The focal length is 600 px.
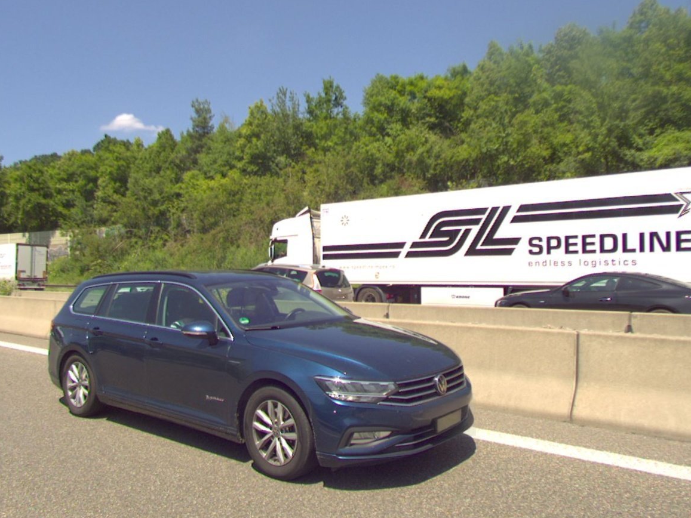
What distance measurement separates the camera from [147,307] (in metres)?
5.23

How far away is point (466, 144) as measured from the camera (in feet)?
125

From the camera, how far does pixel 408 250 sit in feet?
65.4

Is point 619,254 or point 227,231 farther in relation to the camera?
point 227,231

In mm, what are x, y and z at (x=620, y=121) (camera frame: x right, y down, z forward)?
(14300, -7016, 32291)

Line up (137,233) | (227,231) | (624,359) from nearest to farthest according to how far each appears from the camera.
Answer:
(624,359) → (227,231) → (137,233)

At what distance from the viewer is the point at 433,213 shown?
19410 mm

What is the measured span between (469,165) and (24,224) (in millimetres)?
53819

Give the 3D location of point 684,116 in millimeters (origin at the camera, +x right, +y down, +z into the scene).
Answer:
(16578, -6842, 30590)

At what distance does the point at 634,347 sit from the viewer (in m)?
5.49

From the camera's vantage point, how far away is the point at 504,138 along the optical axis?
117 feet

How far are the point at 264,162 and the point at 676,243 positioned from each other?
4593 centimetres

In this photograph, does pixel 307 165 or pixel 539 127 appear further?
pixel 307 165

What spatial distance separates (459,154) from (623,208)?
2357 cm

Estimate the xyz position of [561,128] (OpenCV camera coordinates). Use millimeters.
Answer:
(13065, -7808, 37413)

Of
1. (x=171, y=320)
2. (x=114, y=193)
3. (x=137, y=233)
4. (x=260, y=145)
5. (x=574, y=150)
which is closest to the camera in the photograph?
(x=171, y=320)

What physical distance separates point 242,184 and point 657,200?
45.6 metres

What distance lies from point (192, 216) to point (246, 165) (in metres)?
7.52

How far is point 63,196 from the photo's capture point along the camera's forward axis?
73.8 metres

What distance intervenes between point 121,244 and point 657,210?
187 feet

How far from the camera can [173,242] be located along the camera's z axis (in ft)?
187

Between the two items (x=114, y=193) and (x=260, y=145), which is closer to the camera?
(x=260, y=145)

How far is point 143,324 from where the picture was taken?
5.19 meters
